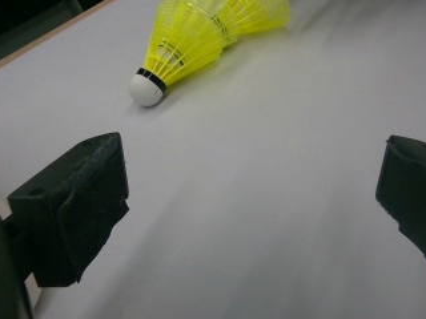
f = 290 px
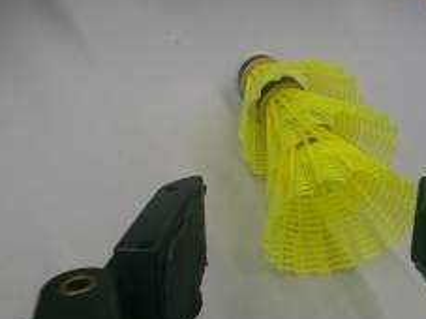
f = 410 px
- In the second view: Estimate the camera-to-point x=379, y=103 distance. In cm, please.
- Approximately 26.8 cm.
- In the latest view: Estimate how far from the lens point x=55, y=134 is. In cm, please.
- It's roughly 20.6 cm from the lens.
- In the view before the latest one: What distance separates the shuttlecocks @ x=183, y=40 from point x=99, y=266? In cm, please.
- I'd say 17.1 cm.
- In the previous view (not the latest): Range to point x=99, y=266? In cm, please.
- Estimated at 15.4 cm.
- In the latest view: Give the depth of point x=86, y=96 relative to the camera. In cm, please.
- 22.7 cm, roughly.
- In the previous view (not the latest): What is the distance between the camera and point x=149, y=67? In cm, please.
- Around 23.0 cm.
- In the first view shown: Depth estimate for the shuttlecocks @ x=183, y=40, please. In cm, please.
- Estimated at 22.9 cm.
